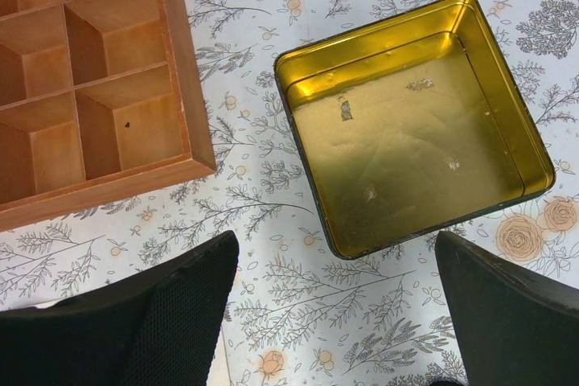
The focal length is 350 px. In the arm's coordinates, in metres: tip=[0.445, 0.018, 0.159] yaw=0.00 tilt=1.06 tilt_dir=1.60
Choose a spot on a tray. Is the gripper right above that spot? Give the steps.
Tray: at (102, 137)
Spot straight below the gripper: (350, 250)
Offset right in the image ≈ -0.217 m
Offset up in the image ≈ 0.099 m
Image right, in the arm's axes = (cos(yaw), sin(yaw)) = (cos(0.00), sin(0.00)) = (1.000, 0.000)
Image up, in the arm's axes = (-sin(yaw), cos(yaw)) = (0.000, 1.000)
Move = offset right × image right + offset up × image up = -0.217 × (1.000, 0.000) + 0.099 × (0.000, 1.000) = (-0.217, 0.099) m
New position = tip + move = (0.445, 0.018) + (-0.217, 0.099) = (0.228, 0.117) m
Length of the move = √((-0.217)² + 0.099²) = 0.239 m
Lined up (within 0.02 m)? 0.239 ≥ 0.02, so no
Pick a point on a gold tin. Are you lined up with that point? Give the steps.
Gold tin: at (425, 156)
Spot straight below the gripper: (350, 250)
Offset right in the image ≈ 0.066 m
Offset up in the image ≈ 0.080 m
Image right, in the arm's axes = (cos(yaw), sin(yaw)) = (cos(0.00), sin(0.00)) = (1.000, 0.000)
Image up, in the arm's axes = (-sin(yaw), cos(yaw)) = (0.000, 1.000)
Move = offset right × image right + offset up × image up = 0.066 × (1.000, 0.000) + 0.080 × (0.000, 1.000) = (0.066, 0.080) m
New position = tip + move = (0.445, 0.018) + (0.066, 0.080) = (0.511, 0.098) m
Length of the move = √(0.066² + 0.080²) = 0.104 m
Lined up (within 0.02 m)? 0.104 ≥ 0.02, so no
